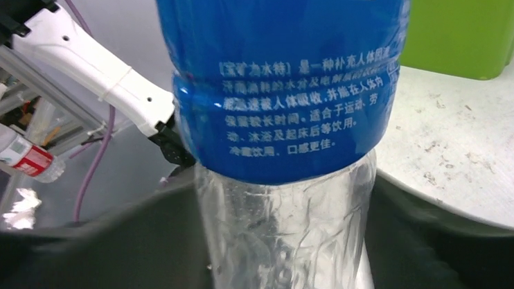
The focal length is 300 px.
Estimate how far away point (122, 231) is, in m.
0.066
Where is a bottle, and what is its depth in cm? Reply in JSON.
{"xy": [22, 154], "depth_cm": 65.1}
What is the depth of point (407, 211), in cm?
8.5
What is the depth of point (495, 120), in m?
0.438
